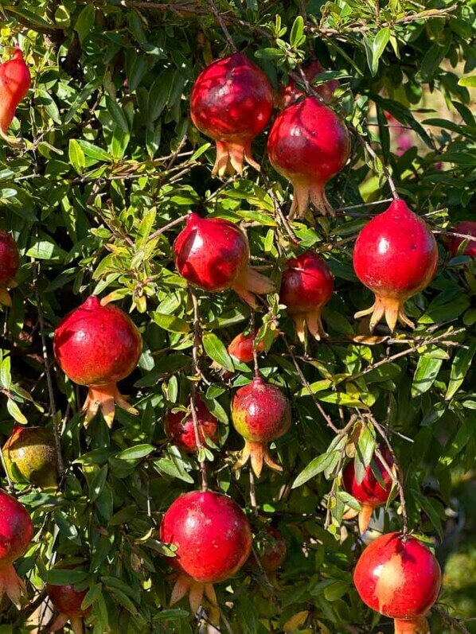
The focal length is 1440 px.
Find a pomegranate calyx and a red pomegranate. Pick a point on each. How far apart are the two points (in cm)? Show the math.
Pomegranate calyx: pixel (105, 402), depth ≈ 115.7 cm
Red pomegranate: pixel (98, 354), depth ≈ 110.4 cm
Offset in the image plane ≈ 4.0 cm
Depth offset = 115.7 - 110.4 = 5.3 cm
Straight-line distance = sqrt(offset in the image plane^2 + depth offset^2) = sqrt(4.0^2 + 5.3^2) = 6.6 cm
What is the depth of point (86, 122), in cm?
127.3
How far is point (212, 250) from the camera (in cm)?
106.1
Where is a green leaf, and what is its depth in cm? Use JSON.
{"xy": [217, 351], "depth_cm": 117.0}
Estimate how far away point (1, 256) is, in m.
1.150
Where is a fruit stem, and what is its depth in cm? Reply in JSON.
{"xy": [193, 387], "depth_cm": 116.7}
